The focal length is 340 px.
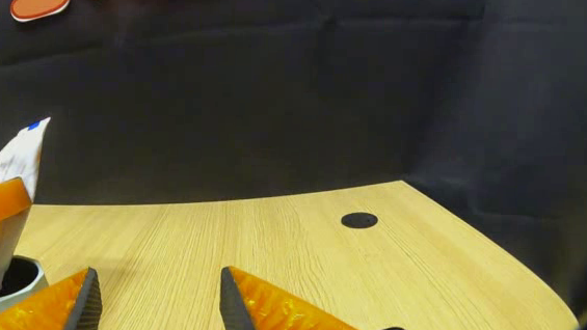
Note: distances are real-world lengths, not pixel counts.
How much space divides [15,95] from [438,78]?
713 mm

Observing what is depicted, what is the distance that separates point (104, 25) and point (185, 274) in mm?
405

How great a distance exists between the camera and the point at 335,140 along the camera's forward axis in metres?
0.523

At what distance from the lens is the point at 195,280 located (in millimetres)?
311

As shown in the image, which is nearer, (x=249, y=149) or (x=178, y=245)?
(x=178, y=245)

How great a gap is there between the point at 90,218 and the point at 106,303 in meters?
0.251

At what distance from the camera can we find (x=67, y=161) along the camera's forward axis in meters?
0.476

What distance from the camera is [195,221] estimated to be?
0.454 metres

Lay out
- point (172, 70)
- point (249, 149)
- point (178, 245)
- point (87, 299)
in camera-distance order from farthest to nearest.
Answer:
point (249, 149) > point (172, 70) > point (178, 245) > point (87, 299)

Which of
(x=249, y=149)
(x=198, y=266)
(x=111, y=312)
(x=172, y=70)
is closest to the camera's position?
(x=111, y=312)

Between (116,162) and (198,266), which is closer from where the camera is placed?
(198,266)

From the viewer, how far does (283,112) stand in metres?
0.493

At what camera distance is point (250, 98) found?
47.6 cm

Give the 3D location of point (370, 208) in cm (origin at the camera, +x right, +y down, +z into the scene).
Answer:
(11.4, 6.8, 46.6)

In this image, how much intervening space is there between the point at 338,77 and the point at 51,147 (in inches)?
19.41

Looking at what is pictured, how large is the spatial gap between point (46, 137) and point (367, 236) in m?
0.531

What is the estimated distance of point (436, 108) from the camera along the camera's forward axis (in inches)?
20.23

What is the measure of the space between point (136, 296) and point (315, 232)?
222 millimetres

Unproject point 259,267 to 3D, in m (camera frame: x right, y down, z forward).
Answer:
(-0.029, 0.121, 0.338)

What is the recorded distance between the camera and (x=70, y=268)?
30.9cm

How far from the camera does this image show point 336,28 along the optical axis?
0.443 m

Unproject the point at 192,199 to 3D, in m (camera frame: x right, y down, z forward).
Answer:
(-0.166, 0.068, 0.540)
